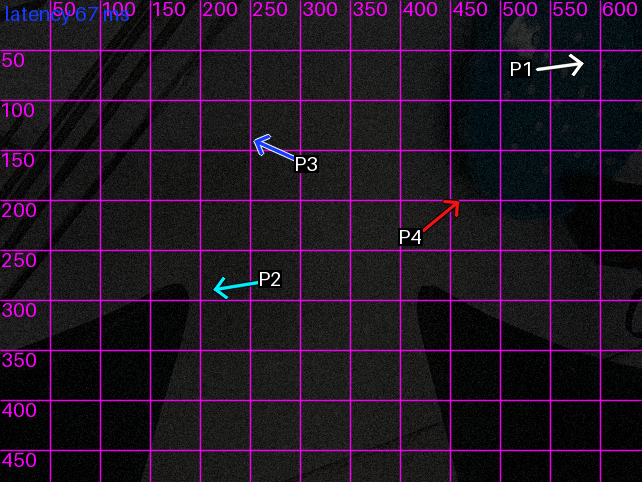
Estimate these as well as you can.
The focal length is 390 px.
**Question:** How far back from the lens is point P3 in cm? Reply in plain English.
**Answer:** Maybe 25.2 cm.

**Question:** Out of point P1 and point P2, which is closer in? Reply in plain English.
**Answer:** Point P2 is in front.

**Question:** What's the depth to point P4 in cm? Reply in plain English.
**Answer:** Close to 35.1 cm.

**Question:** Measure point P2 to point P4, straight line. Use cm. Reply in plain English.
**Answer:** roughly 22.4 cm

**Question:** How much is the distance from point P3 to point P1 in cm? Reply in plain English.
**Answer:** About 27.5 cm.

